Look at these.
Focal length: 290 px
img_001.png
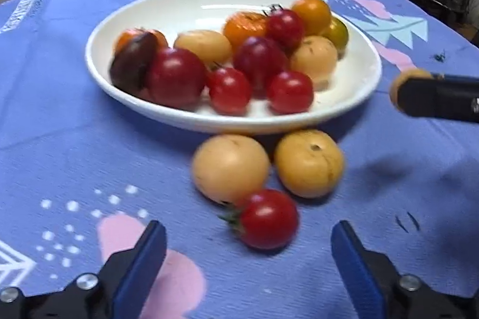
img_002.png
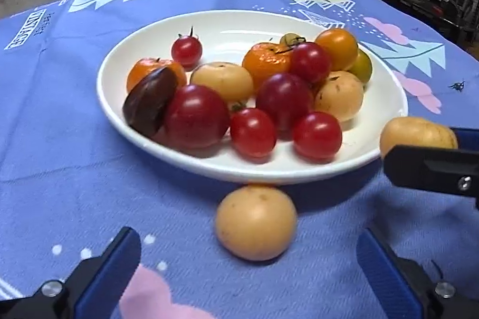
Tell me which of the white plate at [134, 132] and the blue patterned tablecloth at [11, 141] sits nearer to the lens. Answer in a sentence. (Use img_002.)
The white plate sits closer.

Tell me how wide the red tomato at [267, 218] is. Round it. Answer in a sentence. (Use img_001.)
I'd put it at 3 cm.

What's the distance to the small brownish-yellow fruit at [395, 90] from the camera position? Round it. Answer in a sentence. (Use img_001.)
The depth is 13 cm.

